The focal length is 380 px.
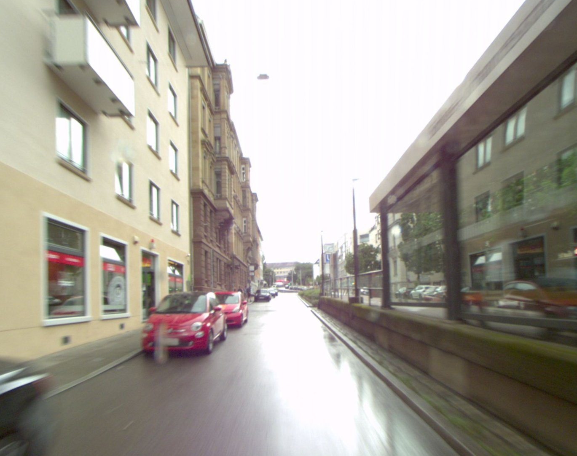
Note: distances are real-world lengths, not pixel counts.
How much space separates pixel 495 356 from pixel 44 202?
9.57 m

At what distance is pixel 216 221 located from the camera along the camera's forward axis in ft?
101

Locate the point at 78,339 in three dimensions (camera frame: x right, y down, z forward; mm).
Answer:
(-5540, 2916, 9697)

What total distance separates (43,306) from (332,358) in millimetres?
6685

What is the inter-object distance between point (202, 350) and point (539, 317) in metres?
6.82

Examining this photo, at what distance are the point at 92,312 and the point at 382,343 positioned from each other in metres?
8.01

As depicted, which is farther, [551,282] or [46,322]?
[46,322]

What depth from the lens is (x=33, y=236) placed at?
8.45m

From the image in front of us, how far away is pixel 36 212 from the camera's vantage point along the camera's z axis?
28.4 feet

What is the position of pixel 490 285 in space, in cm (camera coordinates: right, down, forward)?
(224, 66, 424)

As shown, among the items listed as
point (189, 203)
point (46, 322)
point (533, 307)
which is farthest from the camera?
point (189, 203)

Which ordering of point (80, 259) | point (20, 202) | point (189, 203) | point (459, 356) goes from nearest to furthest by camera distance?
point (459, 356), point (20, 202), point (80, 259), point (189, 203)

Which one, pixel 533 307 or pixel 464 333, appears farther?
pixel 464 333

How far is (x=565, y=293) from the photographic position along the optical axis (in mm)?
3465

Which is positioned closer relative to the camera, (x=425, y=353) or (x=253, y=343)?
(x=425, y=353)

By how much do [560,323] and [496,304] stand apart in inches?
41.4

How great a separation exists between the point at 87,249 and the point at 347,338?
25.7ft

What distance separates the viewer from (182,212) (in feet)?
69.4

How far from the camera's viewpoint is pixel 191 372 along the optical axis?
7.51 metres

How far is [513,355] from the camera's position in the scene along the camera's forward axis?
143 inches

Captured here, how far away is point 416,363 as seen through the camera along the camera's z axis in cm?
610

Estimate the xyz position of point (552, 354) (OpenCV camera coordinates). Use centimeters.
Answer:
(256, 122, 360)

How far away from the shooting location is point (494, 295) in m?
4.16
